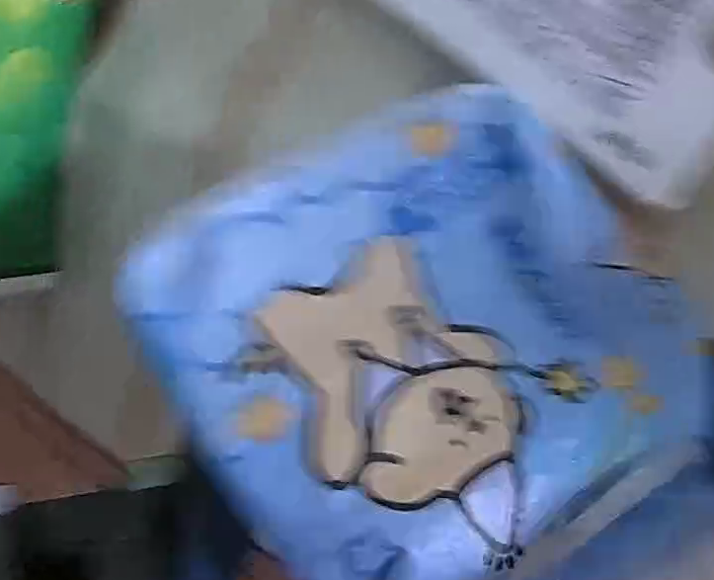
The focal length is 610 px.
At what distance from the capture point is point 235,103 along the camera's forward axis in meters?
0.14

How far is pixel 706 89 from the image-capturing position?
111mm

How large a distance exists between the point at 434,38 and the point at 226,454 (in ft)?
0.32

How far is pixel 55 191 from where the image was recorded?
6.04 inches

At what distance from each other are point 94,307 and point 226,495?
9.4 cm

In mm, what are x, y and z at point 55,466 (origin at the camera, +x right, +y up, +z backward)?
(-97, -58, -170)

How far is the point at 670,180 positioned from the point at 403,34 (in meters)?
0.07

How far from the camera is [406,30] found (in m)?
0.13

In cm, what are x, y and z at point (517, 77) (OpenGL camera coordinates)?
(3.4, 4.5, -12.1)

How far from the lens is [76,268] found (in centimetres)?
15.9

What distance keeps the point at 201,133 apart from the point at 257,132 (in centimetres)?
1.5

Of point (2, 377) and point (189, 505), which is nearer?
point (189, 505)

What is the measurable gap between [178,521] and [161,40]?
0.12 m

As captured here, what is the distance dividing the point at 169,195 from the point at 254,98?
0.107 ft

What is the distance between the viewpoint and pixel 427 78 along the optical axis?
12.8cm

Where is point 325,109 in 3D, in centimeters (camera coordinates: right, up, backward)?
(-0.8, 4.0, -13.5)

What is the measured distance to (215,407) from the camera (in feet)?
0.28

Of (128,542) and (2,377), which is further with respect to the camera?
(2,377)

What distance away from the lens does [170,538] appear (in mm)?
75

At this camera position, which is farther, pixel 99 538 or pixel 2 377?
pixel 2 377

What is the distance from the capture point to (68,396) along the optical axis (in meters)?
0.16
